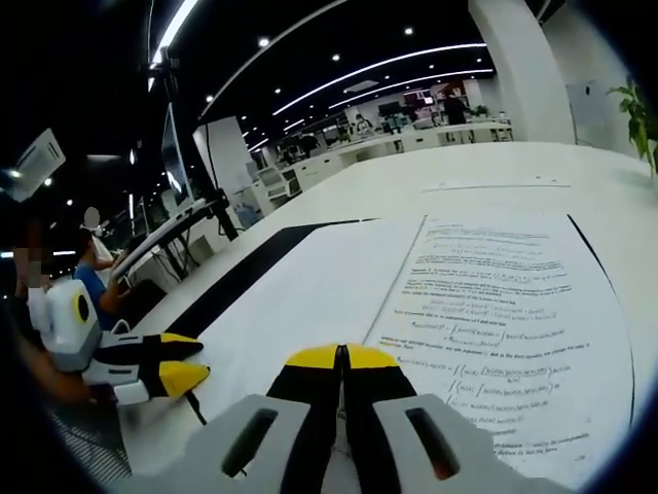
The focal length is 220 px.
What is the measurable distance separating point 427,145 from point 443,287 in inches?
86.36

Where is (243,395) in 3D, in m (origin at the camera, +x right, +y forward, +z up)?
(-0.064, 0.113, -0.097)

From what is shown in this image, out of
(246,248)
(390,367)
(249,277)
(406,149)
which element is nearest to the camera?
(390,367)

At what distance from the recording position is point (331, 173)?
8.279ft

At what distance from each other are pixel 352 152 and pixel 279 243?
103.52 inches

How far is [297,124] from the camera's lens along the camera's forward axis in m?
5.140

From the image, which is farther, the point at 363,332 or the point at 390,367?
the point at 363,332

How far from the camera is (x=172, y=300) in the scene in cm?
33.3

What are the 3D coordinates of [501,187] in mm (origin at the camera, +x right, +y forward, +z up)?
(265, 269, 104)

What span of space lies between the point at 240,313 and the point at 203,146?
194.65 inches

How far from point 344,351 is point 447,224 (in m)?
0.176

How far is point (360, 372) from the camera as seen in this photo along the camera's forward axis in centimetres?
7.8

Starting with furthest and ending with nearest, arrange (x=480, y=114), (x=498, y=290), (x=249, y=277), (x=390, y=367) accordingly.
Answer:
1. (x=480, y=114)
2. (x=249, y=277)
3. (x=498, y=290)
4. (x=390, y=367)

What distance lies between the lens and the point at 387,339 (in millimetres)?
123

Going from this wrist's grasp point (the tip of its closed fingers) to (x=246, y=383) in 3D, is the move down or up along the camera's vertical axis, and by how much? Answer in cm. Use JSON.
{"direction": "down", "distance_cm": 3.1}

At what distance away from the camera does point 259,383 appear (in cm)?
12.1

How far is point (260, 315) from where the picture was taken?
19.7 centimetres

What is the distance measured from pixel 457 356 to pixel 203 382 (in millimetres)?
189

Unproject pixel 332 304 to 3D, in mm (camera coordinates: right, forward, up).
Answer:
(-4, 174, -42)

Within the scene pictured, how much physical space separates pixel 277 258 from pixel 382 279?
18.7cm

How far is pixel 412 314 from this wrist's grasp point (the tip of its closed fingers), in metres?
0.050

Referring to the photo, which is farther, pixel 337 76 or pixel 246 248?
pixel 337 76

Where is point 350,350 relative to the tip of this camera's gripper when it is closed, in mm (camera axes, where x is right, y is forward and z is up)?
(2, -26, 13)

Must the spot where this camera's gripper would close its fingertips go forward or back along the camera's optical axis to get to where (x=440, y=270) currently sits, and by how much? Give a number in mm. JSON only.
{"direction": "forward", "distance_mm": 32}

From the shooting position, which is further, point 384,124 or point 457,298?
point 384,124

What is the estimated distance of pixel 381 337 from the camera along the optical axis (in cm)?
12.7

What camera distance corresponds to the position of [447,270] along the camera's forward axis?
0.507 feet
